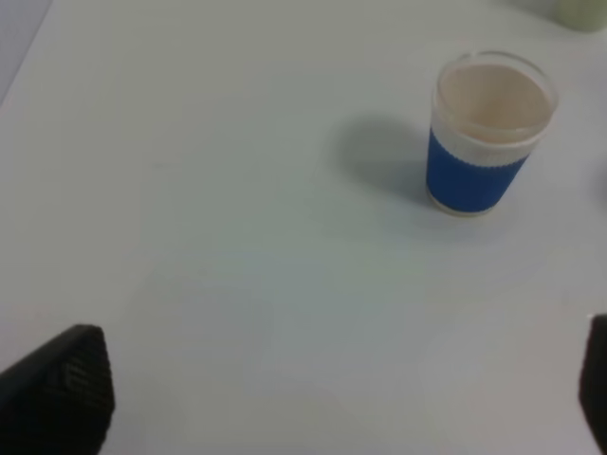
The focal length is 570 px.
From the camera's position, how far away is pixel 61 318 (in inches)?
13.58

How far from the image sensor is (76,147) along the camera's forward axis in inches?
17.07

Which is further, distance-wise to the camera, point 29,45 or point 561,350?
point 29,45

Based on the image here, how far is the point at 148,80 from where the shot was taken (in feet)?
1.57

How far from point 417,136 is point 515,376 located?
0.20 meters

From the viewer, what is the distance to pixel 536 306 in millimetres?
357

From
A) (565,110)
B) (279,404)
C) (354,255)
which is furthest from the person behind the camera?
(565,110)

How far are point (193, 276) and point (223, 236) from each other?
0.04m

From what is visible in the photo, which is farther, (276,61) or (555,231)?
(276,61)

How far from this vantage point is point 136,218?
1.290 feet

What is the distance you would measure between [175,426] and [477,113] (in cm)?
25.5

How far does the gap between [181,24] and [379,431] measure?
1.287 ft

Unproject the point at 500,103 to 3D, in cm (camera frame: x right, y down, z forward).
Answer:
(11.7, -7.8, 35.4)

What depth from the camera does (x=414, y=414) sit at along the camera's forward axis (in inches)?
12.33

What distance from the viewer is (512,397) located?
0.32m

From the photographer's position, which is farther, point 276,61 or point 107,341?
point 276,61

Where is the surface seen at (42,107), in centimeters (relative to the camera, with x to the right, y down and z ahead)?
(-21.1, -9.8, 45.9)

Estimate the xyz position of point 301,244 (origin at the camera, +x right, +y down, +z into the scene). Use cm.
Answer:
(-0.5, 0.9, 38.3)

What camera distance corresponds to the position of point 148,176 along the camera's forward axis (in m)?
0.42

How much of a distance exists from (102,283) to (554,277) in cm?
28.5

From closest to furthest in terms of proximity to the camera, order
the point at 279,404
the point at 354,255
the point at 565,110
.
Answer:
the point at 279,404 → the point at 354,255 → the point at 565,110

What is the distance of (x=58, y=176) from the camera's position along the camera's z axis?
1.363 ft

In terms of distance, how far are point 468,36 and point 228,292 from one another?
0.32m
